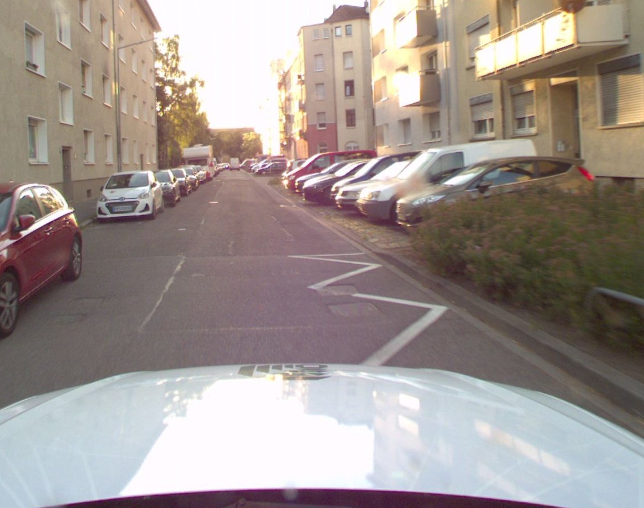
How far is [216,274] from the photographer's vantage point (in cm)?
800

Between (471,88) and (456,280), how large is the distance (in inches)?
626

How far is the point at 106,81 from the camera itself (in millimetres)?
27737

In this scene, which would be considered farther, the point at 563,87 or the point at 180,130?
the point at 180,130

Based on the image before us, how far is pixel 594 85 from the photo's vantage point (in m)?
14.2

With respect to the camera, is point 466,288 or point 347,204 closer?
point 466,288

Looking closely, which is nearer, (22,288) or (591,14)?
(22,288)

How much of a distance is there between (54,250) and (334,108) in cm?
5934

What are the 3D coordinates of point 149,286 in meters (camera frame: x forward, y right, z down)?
(7.25, -2.31, 0.41)

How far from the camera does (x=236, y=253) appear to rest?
988 cm

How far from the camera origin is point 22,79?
52.0ft

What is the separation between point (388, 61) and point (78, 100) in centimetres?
1727

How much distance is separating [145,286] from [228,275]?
118 centimetres

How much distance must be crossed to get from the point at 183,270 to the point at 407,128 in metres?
23.2

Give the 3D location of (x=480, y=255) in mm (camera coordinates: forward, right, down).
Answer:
(6302, 1720, -14)

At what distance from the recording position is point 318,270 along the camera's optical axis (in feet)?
26.8

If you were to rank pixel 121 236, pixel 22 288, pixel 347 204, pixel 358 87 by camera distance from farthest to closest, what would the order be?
pixel 358 87 > pixel 347 204 > pixel 121 236 > pixel 22 288

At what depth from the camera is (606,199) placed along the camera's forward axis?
8.06 meters

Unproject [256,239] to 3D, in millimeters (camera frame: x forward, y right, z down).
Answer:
(11447, -1397, -308)

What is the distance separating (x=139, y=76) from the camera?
3645 centimetres

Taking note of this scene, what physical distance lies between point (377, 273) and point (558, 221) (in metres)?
2.52

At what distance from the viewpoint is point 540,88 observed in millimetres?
16560

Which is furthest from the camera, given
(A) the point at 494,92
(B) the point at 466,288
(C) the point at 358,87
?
(C) the point at 358,87
